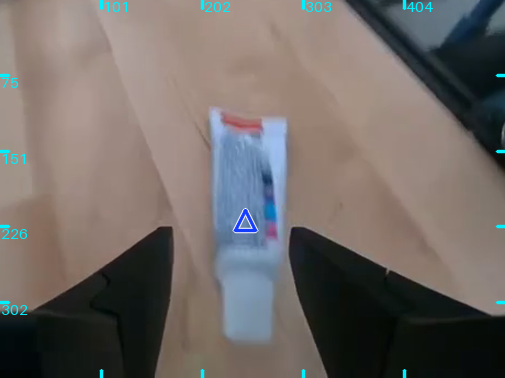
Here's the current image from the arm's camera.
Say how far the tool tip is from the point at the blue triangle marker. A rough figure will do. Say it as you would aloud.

one inch

